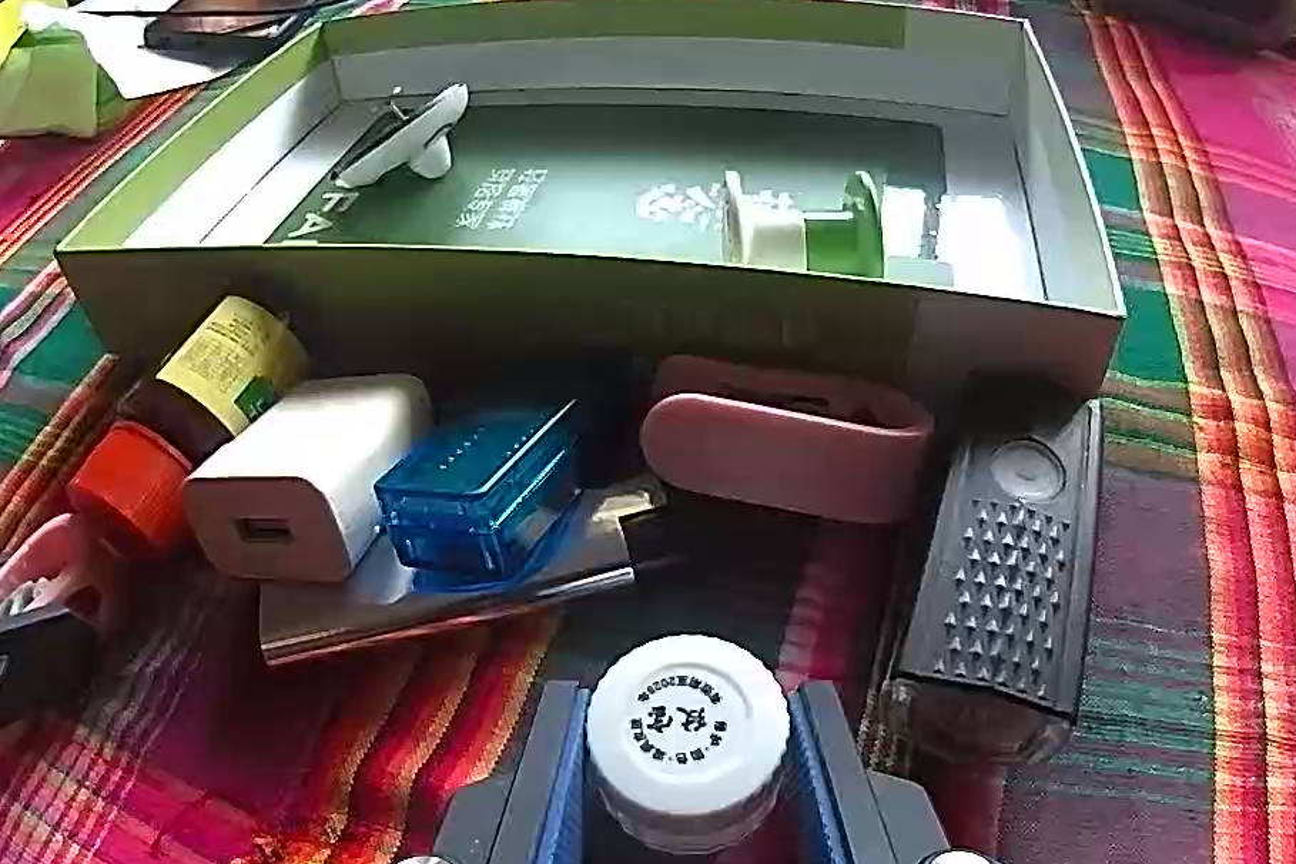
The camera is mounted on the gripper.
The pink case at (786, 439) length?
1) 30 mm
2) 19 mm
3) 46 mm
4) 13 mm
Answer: 3
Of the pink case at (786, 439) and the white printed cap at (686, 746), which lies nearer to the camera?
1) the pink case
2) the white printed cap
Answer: 2
